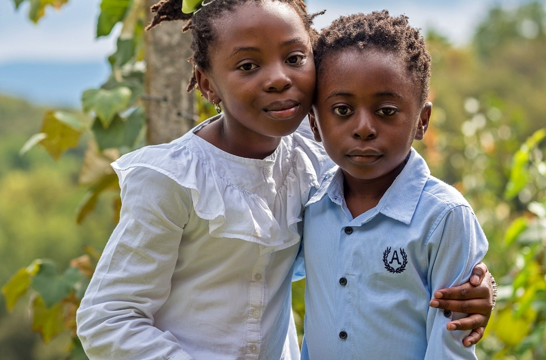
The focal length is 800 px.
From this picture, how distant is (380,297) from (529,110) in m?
23.7

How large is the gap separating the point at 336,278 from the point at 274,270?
16 centimetres

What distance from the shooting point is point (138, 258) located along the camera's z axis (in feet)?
5.00

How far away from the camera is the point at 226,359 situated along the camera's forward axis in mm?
1600

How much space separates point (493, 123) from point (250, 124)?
443 cm

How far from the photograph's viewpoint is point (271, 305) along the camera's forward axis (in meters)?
1.69

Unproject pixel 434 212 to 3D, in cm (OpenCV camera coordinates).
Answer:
(31, 6, 151)

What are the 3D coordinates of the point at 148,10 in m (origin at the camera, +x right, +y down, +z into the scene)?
(-0.35, -0.47, 2.25)

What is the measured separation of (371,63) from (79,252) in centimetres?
2633

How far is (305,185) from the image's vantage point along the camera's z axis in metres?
1.77

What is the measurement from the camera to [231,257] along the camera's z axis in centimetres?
160

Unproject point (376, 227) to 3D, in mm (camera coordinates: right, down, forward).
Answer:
(204, 93, 1579)

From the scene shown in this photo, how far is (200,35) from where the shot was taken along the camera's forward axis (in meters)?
1.64

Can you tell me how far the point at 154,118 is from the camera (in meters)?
2.23

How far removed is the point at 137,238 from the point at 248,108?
1.10 feet

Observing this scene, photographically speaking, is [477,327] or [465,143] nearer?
[477,327]

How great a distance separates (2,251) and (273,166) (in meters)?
30.2

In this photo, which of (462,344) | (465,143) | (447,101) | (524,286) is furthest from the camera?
(447,101)

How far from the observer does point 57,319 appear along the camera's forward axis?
2.34 meters

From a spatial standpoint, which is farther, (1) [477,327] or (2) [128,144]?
(2) [128,144]

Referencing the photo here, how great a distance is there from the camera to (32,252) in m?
29.7

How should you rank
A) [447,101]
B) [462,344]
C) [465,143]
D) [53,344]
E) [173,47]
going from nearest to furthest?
[462,344], [173,47], [465,143], [447,101], [53,344]

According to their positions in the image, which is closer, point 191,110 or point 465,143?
point 191,110
